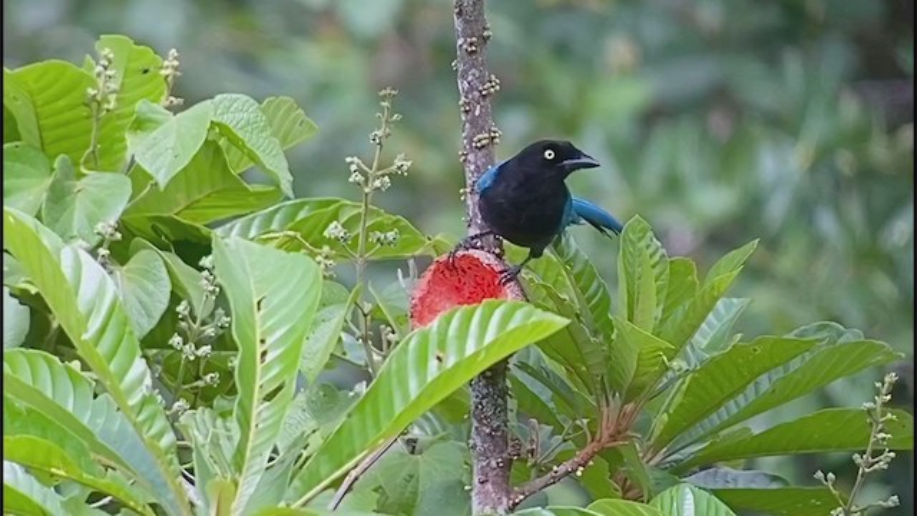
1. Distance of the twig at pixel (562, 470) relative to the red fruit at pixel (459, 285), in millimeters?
161 mm
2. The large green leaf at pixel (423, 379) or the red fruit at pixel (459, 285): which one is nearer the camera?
The large green leaf
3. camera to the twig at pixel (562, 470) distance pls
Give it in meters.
1.64 m
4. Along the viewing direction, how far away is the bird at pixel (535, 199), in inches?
72 in
